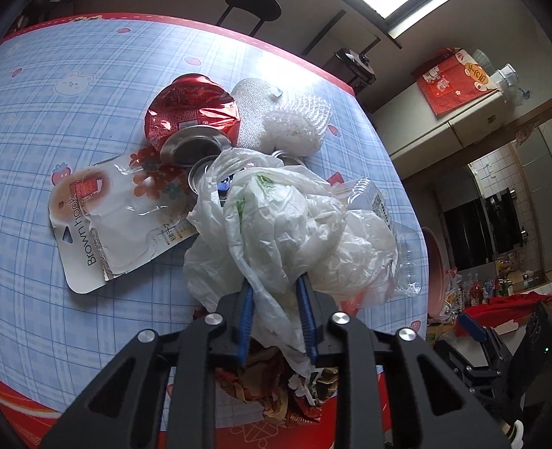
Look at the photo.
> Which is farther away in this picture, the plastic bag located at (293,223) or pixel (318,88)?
pixel (318,88)
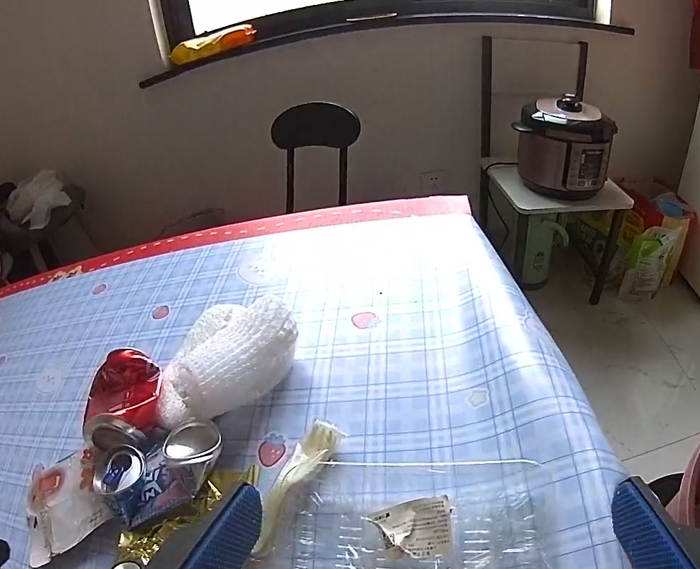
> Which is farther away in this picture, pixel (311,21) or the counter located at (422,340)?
pixel (311,21)
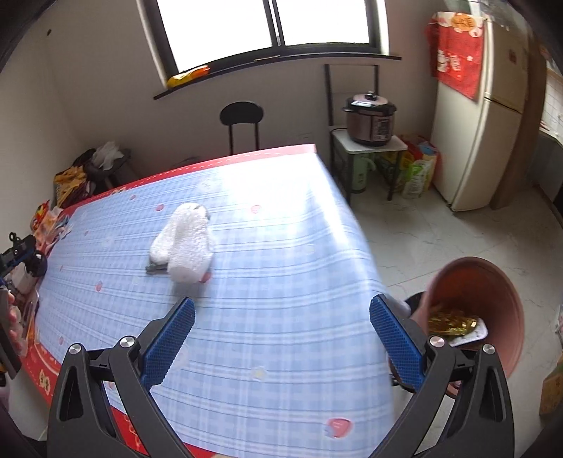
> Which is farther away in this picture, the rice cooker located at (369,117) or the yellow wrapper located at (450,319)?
the rice cooker
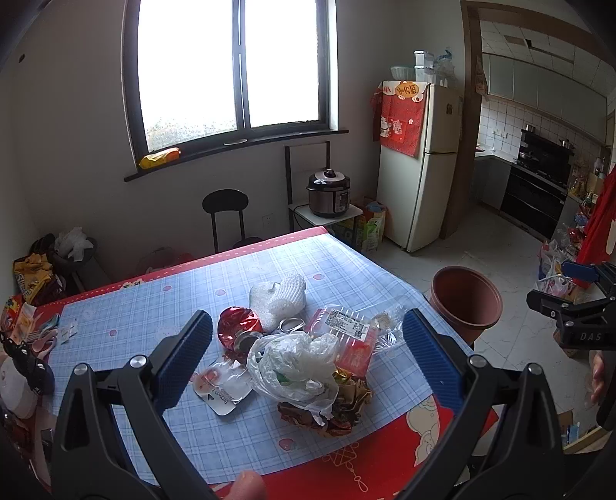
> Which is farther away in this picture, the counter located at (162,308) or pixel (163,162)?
pixel (163,162)
